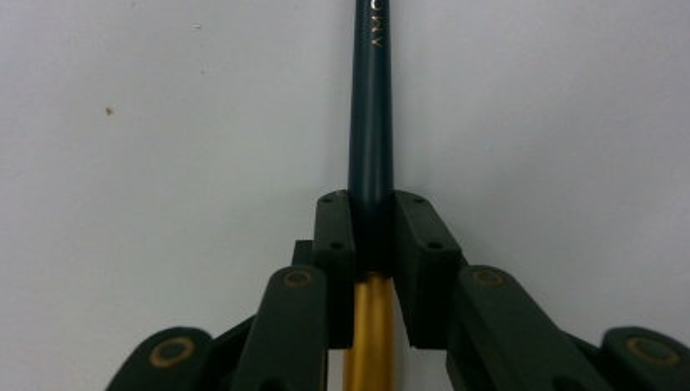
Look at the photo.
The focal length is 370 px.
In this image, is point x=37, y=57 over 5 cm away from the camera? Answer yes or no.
Yes.

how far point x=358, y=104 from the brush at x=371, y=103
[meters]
Around 0.004 m.

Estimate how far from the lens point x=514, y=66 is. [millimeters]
Around 103 mm.

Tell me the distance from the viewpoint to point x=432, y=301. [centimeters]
Around 7.1 cm.

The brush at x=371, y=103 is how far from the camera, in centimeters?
Around 9.3 cm.

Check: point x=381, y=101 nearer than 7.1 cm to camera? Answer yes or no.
No.

